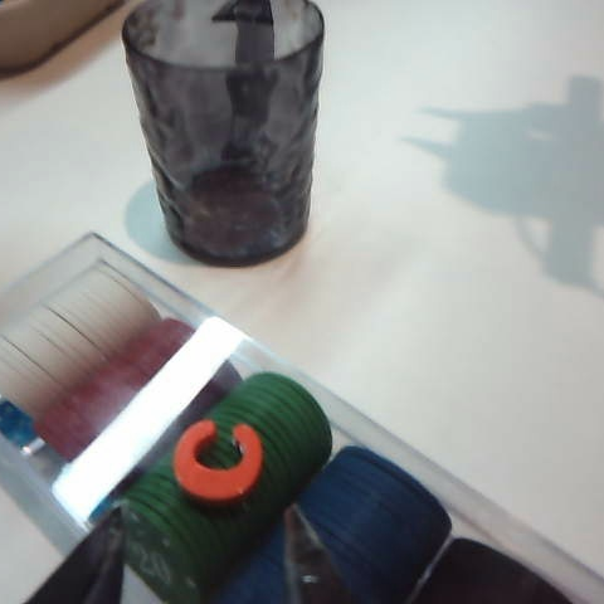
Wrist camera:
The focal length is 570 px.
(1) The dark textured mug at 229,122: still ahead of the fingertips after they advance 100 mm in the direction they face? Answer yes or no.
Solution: yes
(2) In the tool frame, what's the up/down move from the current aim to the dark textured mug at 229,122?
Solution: 36 mm up
